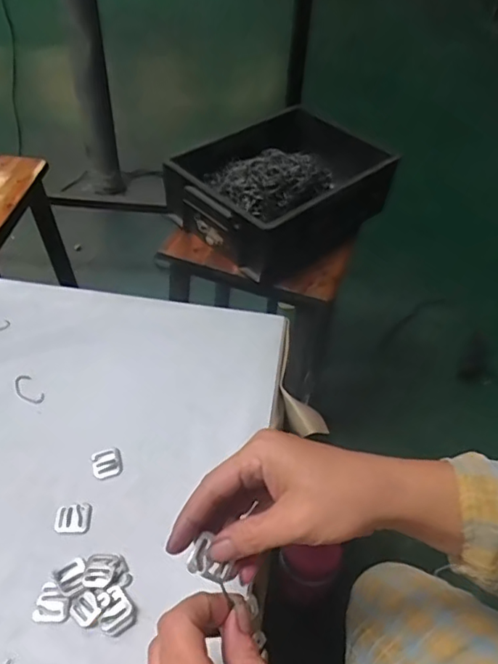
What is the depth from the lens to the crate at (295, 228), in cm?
90.2
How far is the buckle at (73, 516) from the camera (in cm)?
42.0
